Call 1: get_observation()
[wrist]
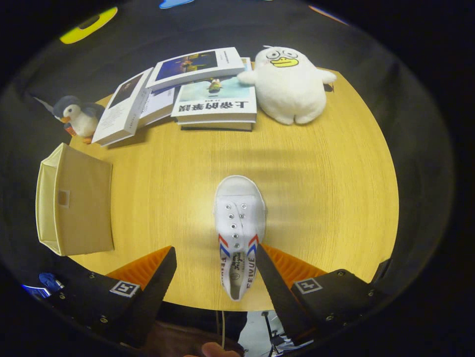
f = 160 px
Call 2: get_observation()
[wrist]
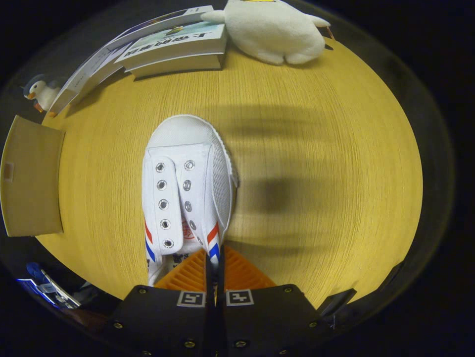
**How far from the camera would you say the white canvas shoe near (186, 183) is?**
12.2 centimetres

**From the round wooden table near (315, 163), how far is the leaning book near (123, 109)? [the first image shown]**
46.5 centimetres

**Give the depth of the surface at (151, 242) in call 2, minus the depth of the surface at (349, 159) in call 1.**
-19.9 centimetres

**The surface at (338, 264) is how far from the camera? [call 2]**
15.5 centimetres

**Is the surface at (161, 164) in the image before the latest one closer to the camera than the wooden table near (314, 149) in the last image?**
No

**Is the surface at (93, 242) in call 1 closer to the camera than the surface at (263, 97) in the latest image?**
No

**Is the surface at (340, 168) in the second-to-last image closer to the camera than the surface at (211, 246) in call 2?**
No

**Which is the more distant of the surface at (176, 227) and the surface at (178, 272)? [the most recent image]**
The surface at (176, 227)

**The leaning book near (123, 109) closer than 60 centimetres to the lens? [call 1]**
Yes

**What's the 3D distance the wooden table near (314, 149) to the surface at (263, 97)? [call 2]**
9.7 centimetres

